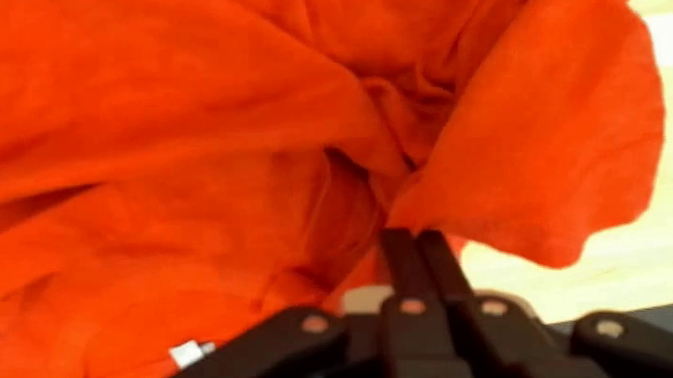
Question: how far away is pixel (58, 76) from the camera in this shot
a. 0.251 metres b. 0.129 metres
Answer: a

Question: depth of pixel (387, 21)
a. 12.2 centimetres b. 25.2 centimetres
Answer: b

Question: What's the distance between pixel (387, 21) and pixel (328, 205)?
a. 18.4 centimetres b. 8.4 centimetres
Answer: b

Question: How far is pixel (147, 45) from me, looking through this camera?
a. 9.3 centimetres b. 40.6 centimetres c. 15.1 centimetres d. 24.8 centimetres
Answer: d

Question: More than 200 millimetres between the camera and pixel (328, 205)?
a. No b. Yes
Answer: b

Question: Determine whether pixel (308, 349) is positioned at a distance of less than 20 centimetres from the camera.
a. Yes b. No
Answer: a

